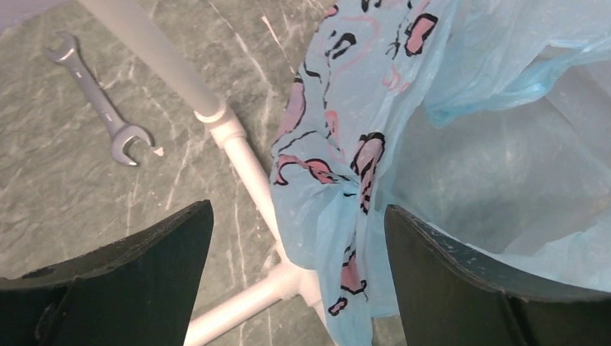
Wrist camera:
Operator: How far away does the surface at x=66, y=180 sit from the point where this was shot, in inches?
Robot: 16.5 inches
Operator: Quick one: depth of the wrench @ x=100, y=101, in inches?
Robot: 17.0 inches
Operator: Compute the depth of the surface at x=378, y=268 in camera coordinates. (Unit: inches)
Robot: 8.3 inches
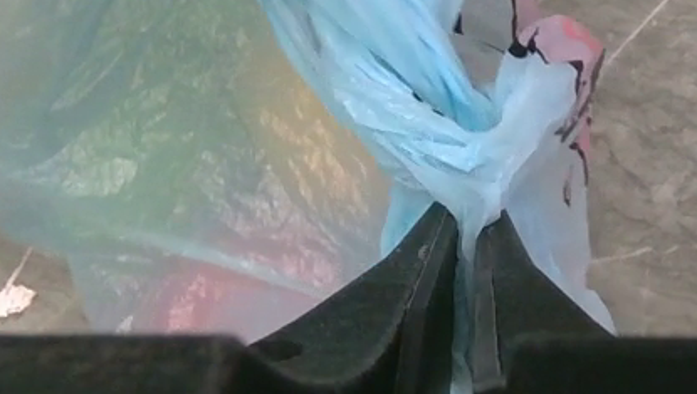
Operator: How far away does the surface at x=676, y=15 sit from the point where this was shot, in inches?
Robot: 13.8 inches
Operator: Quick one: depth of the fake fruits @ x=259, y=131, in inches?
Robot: 9.1 inches
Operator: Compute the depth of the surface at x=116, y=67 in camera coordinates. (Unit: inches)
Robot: 9.3 inches
